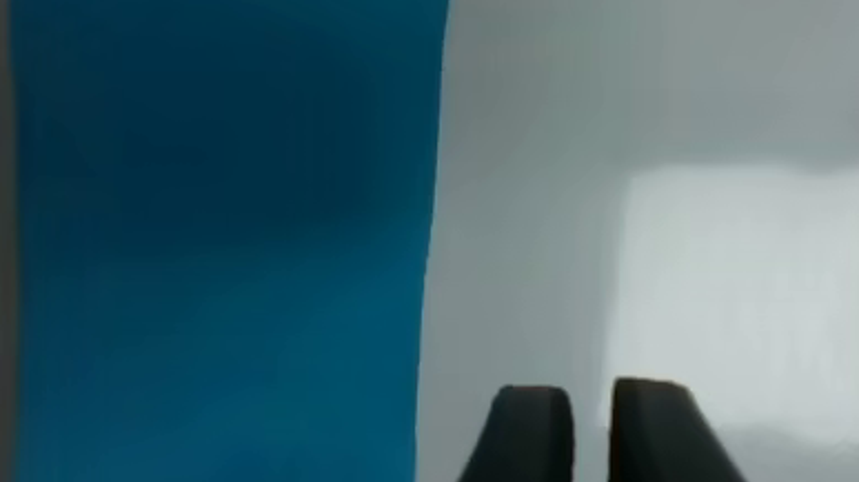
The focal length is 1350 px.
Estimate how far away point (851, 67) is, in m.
0.211
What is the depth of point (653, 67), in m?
0.204
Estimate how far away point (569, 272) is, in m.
0.207
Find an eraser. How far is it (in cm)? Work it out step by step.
Pixel: (216, 247)
Endpoints: (18, 262), (425, 262)
Apparent size = 425 - 18 = 407 px
True size ~ 5.1 cm
Distance = focal length * true size / apparent size = 1350 * 5.1 / 407 = 16.9 cm
